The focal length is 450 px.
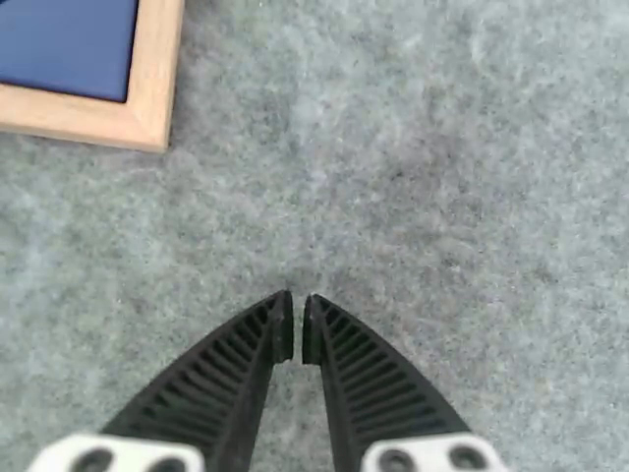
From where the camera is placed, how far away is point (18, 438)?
0.395ft

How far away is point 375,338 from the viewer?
0.106 metres

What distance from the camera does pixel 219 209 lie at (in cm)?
13.3

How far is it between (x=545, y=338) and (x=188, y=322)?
121 millimetres

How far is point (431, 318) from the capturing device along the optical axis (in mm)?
147

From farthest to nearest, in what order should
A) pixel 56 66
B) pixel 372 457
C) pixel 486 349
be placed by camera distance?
pixel 486 349, pixel 56 66, pixel 372 457

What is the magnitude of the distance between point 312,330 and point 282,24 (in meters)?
0.093

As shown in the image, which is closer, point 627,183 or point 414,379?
point 414,379

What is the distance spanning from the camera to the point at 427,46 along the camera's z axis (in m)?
0.149

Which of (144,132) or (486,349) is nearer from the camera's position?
(144,132)

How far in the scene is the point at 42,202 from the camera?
0.123 meters

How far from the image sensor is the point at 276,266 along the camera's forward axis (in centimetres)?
13.6

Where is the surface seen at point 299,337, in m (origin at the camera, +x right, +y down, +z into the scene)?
(-0.003, 0.033, 0.136)

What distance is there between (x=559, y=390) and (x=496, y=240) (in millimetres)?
57

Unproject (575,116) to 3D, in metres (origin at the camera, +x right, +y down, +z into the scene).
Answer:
(0.095, -0.041, 0.161)

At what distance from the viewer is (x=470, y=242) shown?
0.495 feet

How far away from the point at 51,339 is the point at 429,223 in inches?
4.64

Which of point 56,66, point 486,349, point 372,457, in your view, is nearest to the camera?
point 372,457

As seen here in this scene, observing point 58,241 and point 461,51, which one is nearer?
point 58,241

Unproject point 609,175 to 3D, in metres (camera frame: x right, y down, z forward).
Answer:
(0.110, -0.020, 0.163)

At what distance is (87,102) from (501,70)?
0.432 ft

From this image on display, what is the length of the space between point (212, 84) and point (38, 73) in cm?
4.5

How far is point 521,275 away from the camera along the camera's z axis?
15.5 centimetres
